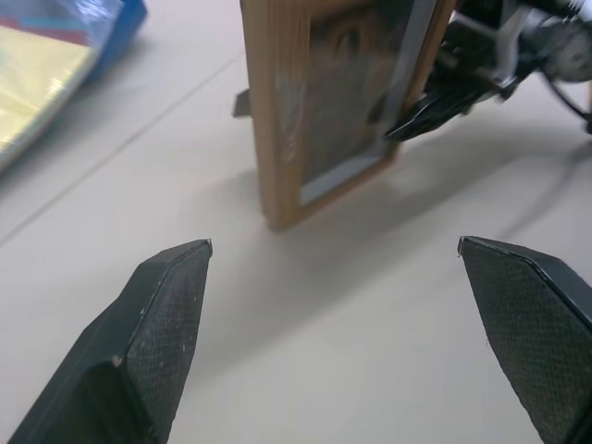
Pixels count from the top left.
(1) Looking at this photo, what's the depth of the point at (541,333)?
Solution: approx. 0.069 m
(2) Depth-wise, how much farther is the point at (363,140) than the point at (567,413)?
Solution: approx. 0.196 m
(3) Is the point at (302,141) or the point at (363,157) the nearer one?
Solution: the point at (302,141)
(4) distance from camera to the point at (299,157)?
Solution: approx. 0.232 m
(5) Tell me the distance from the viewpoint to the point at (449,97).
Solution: approx. 0.257 m
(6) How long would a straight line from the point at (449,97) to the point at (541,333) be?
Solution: approx. 0.226 m
